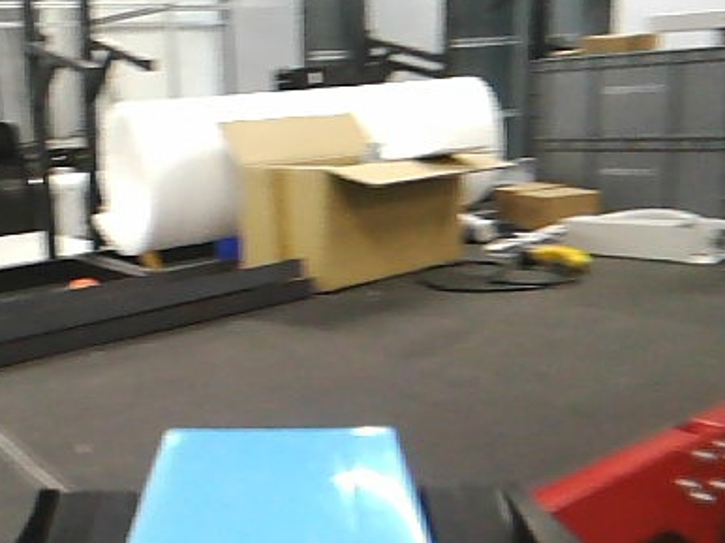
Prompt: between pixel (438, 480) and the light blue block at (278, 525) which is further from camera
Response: Pixel (438, 480).

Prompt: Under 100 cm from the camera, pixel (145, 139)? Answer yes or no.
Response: No.

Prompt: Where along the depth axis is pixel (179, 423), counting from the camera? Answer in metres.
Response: 1.169 m.

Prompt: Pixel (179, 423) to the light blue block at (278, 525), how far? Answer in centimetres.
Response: 110.8 cm.

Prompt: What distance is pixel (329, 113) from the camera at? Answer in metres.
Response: 2.247 m.

